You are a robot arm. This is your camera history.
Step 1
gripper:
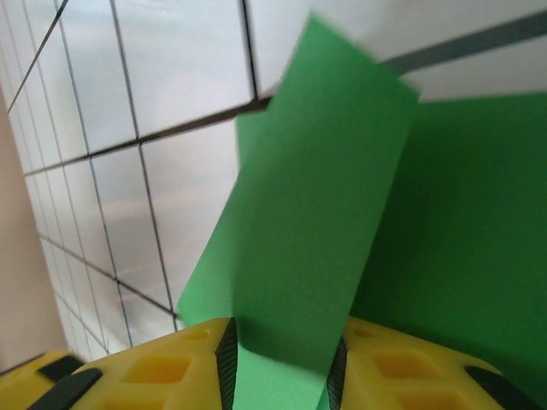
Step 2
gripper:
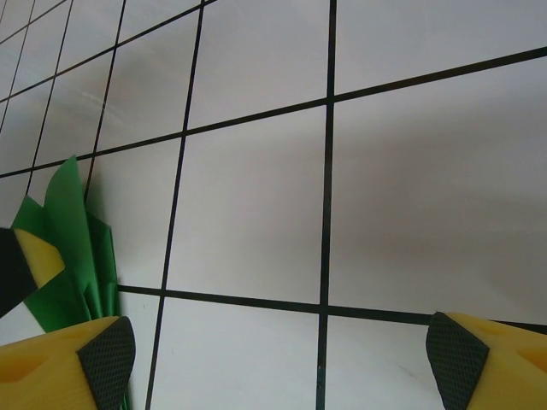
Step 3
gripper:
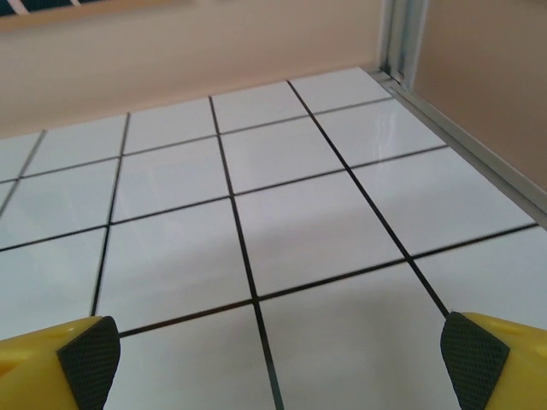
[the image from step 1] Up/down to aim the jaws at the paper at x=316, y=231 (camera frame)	Up.
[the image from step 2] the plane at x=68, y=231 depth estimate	24.8 centimeters.
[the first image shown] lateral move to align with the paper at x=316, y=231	Right: 0.7 centimeters.
